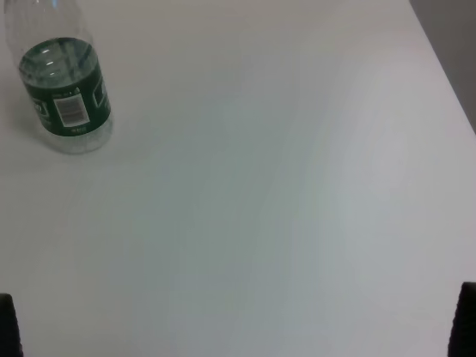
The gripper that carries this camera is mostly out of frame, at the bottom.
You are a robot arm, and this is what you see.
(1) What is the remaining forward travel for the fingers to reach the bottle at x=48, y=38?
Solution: Around 11.5in
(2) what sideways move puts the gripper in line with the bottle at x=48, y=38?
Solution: 5.0in left
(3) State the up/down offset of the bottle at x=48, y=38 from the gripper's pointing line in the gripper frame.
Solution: 1.8in up
